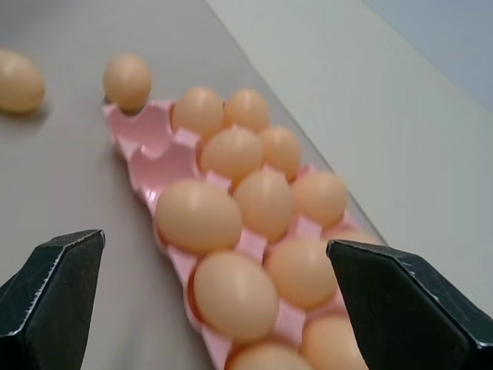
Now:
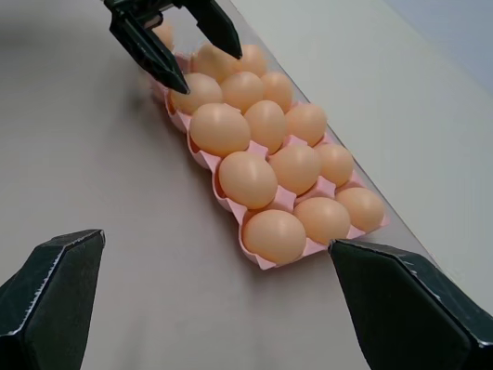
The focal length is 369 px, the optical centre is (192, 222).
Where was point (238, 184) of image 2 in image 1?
[219, 309]
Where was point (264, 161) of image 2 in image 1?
[260, 268]
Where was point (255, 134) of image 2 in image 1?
[249, 219]
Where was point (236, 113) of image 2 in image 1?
[222, 195]
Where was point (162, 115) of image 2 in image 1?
[129, 182]
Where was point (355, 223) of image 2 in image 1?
hidden
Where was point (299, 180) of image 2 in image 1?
[310, 292]
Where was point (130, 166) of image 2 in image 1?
hidden
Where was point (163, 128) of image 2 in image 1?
[128, 201]
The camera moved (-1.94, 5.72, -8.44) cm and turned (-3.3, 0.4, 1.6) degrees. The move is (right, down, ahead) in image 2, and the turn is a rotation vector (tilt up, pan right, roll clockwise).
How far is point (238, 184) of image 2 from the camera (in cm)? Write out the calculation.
Match in image 1: (219, 309)
Lens distortion: small
With the camera's turn undone = (219, 309) rotated by (3.3, -0.4, -1.6) degrees = (218, 286)
Shift in y = 286 - 184 = 102 px
Pixels from centre = 286 - 222 = 64 px
Depth = (focal length * move down - pixels from centre * move ahead) / shift = (369 * 5.72 - 64 * (-8.44)) / 102 = (2110.68 - (-540.16)) / 102 = 2650.84 / 102 = 26.0 cm
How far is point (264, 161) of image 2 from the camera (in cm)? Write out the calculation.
Match in image 1: (260, 268)
Lens distortion: small
With the camera's turn undone = (260, 268) rotated by (3.3, -0.4, -1.6) degrees = (258, 245)
Shift in y = 245 - 161 = 84 px
Pixels from centre = 245 - 222 = 23 px
Depth = (focal length * move down - pixels from centre * move ahead) / shift = (369 * 5.72 - 23 * (-8.44)) / 84 = (2110.68 - (-194.12)) / 84 = 2304.8 / 84 = 27.4 cm
